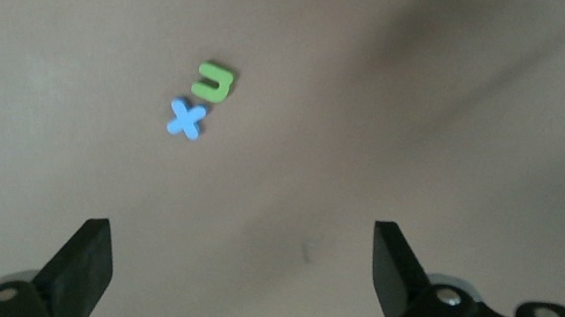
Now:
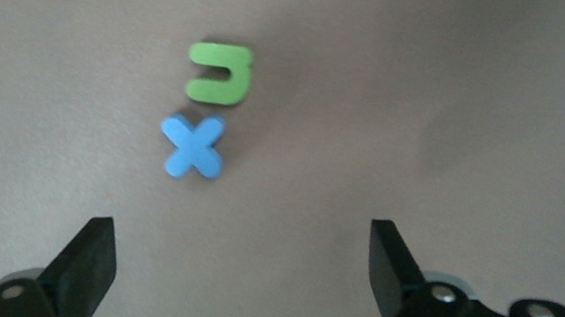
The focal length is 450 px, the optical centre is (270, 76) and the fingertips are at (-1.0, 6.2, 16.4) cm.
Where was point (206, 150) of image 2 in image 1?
[193, 124]
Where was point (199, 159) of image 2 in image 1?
[188, 128]
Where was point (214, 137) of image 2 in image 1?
[199, 118]
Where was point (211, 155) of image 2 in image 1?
[195, 128]
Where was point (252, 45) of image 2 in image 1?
[235, 72]
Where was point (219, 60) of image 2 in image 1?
[213, 76]
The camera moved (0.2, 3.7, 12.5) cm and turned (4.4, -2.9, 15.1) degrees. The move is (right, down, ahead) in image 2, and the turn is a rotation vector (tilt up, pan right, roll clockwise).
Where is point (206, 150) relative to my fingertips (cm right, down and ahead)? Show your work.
Same point in image 1: (193, 124)
Lens distortion: small
Without the rotation = (193, 124) rotated by (-4.4, 2.9, -15.1) degrees = (235, 174)
Parallax in x = 235 - 206 = 29 px
Pixels from centre = 235 - 270 = -35 px
Depth = (focal length · move right - pixels from centre · move ahead) / parallax = (450 · 0.2 - (-35) · 12.5) / 29 = (90 - (-437.5)) / 29 = 527.5 / 29 = 18.2 cm
Right of the camera = (x - centre x) · depth / focal length = (206 - 270) · 18.2 / 450 = -2.6 cm
Down from the camera = (y - centre y) · depth / focal length = (150 - 76) · 18.2 / 450 = 3.0 cm
Offset = (right, down, depth) - fingertips = (-2.6, 3.0, 18.2) - (-1.0, 6.2, 16.4) = (-1.6, -3.2, 1.8) cm
If I closed now, would that point be between the fingertips? no
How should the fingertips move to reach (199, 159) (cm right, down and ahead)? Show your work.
Same point in image 1: (188, 128)
Lens distortion: small
Without the rotation = (188, 128) rotated by (-4.4, 2.9, -15.1) degrees = (231, 179)
Parallax in x = 231 - 199 = 32 px
Pixels from centre = 231 - 270 = -39 px
Depth = (focal length · move right - pixels from centre · move ahead) / parallax = (450 · 0.2 - (-39) · 12.5) / 32 = (90 - (-487.5)) / 32 = 577.5 / 32 = 18.0 cm
Right of the camera = (x - centre x) · depth / focal length = (199 - 270) · 18.0 / 450 = -2.8 cm
Down from the camera = (y - centre y) · depth / focal length = (159 - 76) · 18.0 / 450 = 3.3 cm
Offset = (right, down, depth) - fingertips = (-2.8, 3.3, 18.0) - (-1.0, 6.2, 16.4) = (-1.8, -2.9, 1.6) cm
If I closed now, would that point be between the fingertips? no
